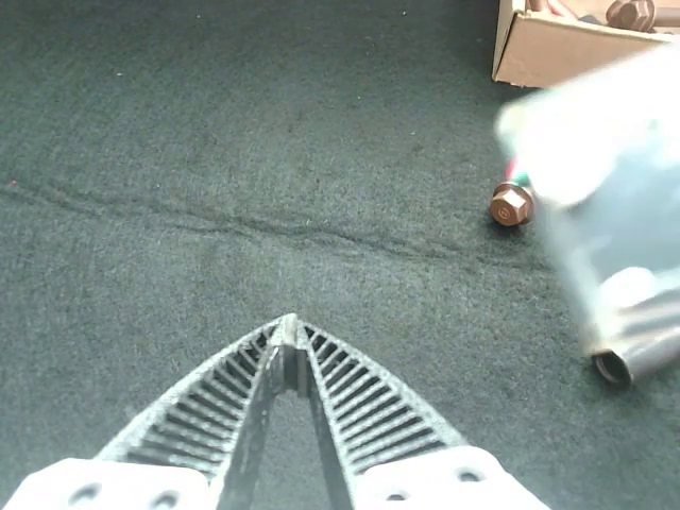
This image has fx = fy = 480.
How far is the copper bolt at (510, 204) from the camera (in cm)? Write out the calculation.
Actual span: about 2.2 cm
Endpoints: (490, 204), (532, 204)
Span in the image = 532 - 490 = 42 px
Depth = focal length * actual span / span in the image = 480 * 2.2 / 42 = 25.1 cm
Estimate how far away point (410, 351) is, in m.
0.236
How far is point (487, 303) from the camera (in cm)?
24.9
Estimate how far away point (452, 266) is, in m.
0.262
